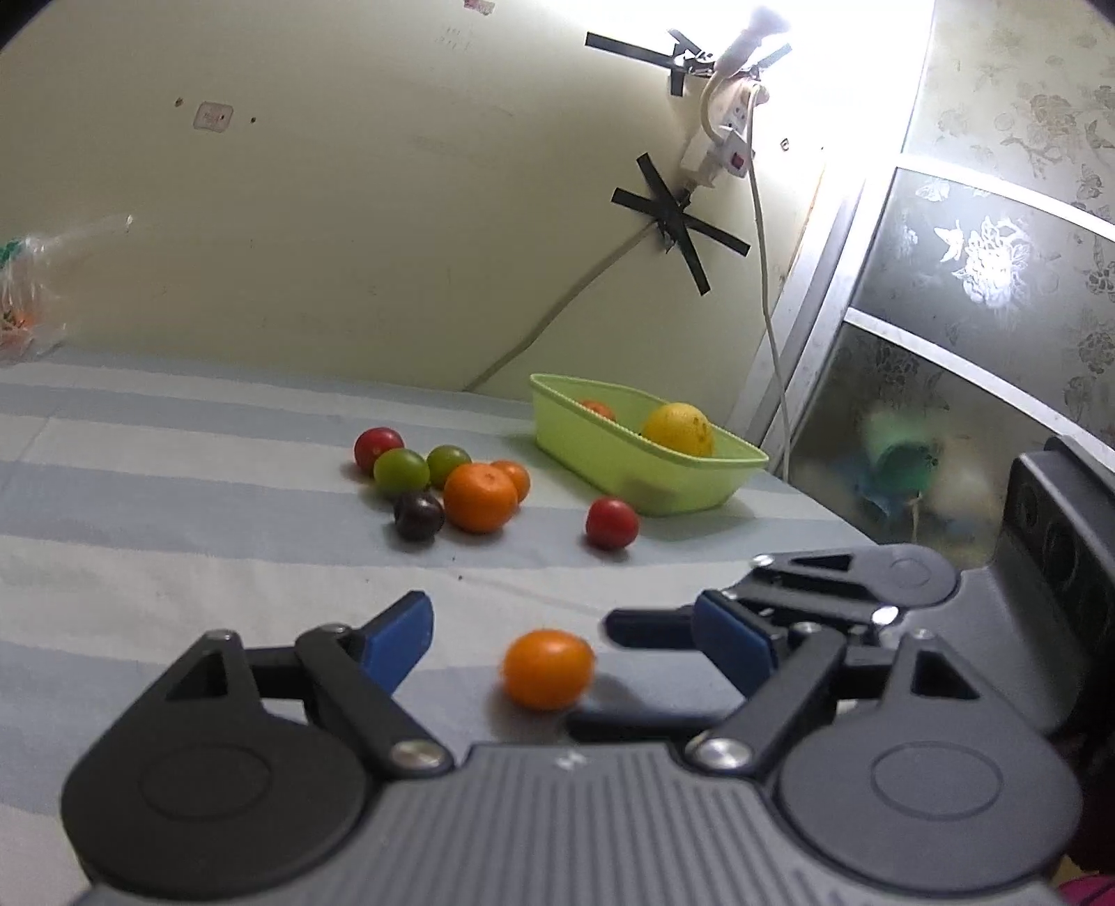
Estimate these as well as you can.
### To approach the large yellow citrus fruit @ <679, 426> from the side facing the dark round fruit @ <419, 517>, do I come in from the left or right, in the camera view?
left

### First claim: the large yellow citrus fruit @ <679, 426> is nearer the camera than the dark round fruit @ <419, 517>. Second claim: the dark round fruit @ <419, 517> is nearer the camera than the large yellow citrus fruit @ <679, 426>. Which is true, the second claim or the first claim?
the second claim

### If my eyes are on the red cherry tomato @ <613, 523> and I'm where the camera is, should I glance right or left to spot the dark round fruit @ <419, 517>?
left

